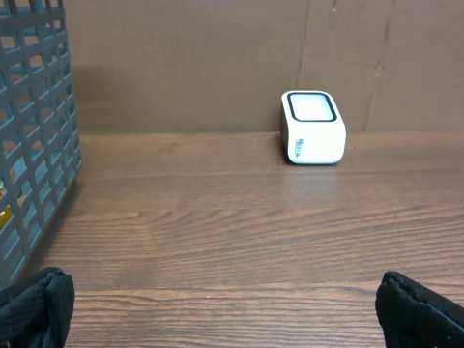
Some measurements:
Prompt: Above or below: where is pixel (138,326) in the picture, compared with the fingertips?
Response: Pixel (138,326) appears below the fingertips in the picture.

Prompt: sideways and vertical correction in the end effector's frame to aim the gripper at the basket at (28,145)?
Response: Go 6.5 inches left and 0.9 inches down.

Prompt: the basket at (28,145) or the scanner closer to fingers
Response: The basket is the nearer one.

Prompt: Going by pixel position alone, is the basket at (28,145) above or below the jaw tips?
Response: In the photo, the basket at (28,145) is above the jaw tips.

